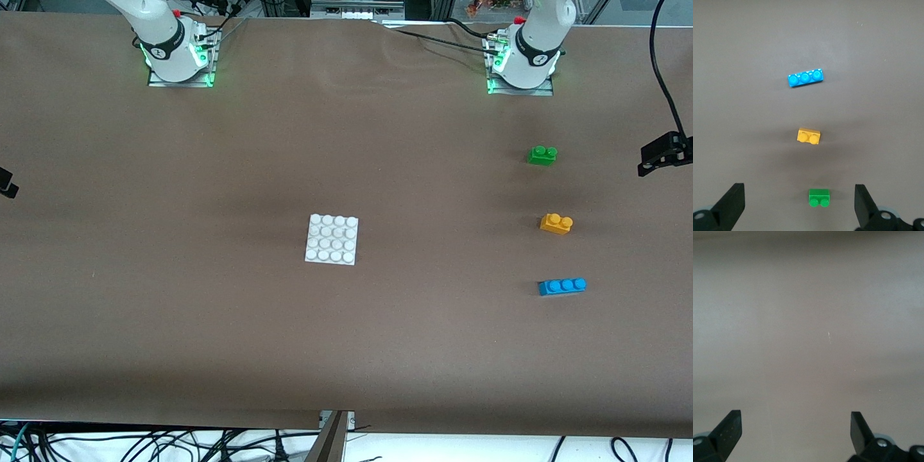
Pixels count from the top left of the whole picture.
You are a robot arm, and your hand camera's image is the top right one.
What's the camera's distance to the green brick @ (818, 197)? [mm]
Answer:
around 561 millimetres
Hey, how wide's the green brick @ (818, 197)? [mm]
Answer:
around 64 millimetres
